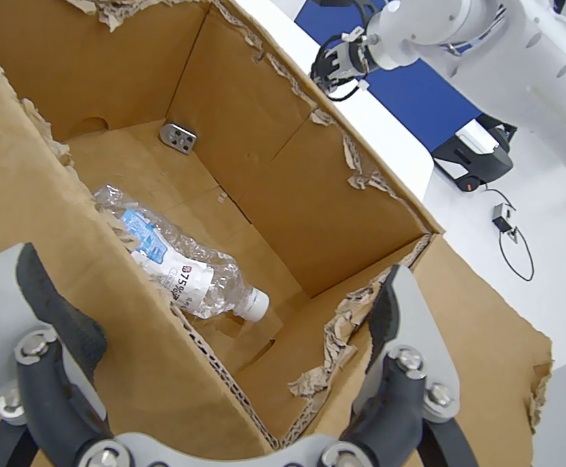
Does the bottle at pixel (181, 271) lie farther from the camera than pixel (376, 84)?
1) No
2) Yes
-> 1
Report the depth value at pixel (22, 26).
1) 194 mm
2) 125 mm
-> 1
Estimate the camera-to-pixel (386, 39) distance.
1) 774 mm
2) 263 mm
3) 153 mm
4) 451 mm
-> 4
